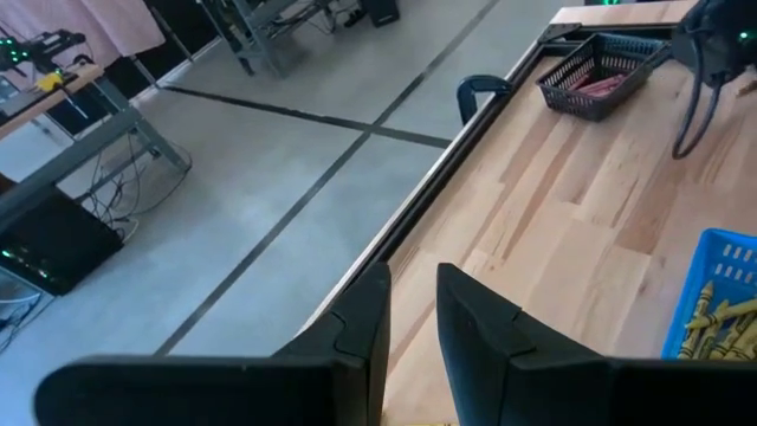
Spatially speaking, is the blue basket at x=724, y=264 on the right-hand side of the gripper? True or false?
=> True.
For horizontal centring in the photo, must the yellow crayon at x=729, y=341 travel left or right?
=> left
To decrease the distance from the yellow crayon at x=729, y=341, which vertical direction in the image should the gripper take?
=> down
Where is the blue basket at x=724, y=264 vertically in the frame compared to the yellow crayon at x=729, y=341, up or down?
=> up
